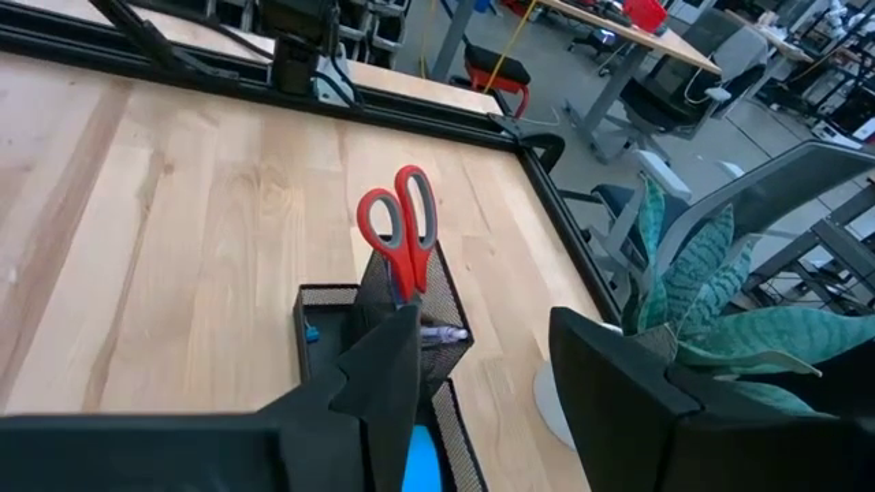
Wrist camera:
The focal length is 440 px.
Operator: Estimate the left/right move needed to align the gripper with the red scissor handle seen at x=420, y=254.
Robot: left 25 millimetres
Operator: how far till the fingertips are even with the red scissor handle seen at x=420, y=254
Robot: 212 millimetres
